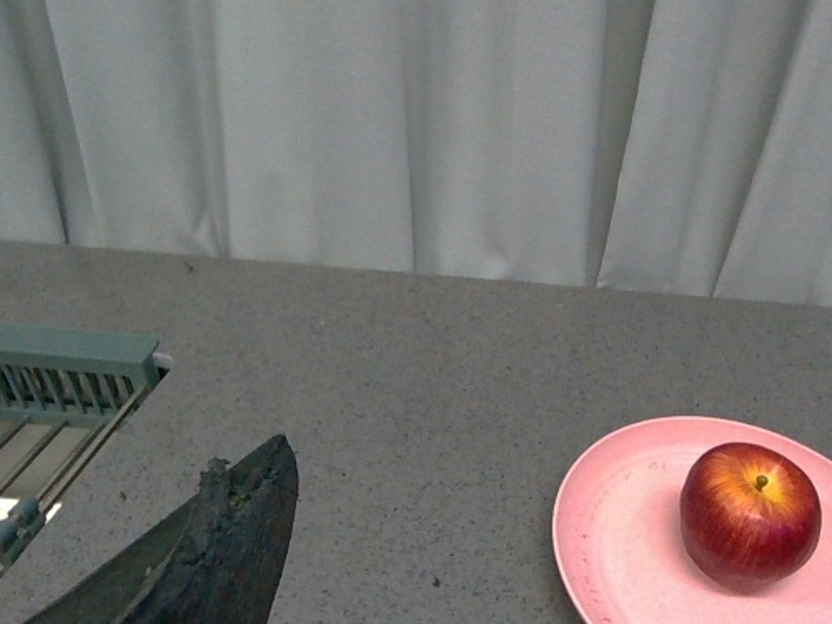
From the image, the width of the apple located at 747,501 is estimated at 3.1in.
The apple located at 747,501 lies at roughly 14.8in from the camera.
